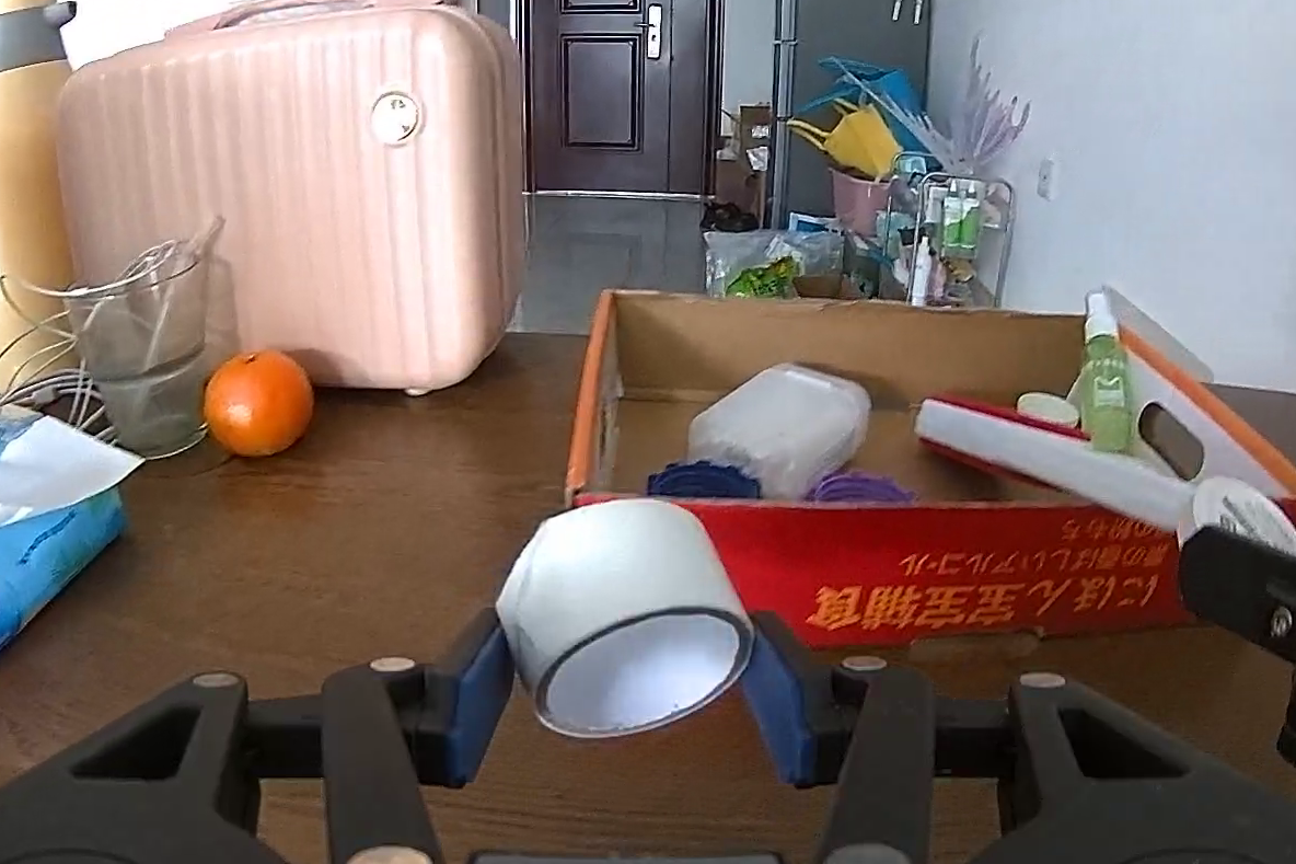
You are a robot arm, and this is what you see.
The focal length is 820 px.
Do you think the smooth white tape roll at (626, 625) or the box at (992, 551) is closer to the camera?
=> the smooth white tape roll
Now find how far the pink suitcase at (347, 126) is from the smooth white tape roll at (626, 625).
=> 0.374 meters
depth from camera for the pink suitcase at (347, 126)
=> 0.407 meters
Can I get the width of the smooth white tape roll at (626, 625)?
=> 0.039 meters
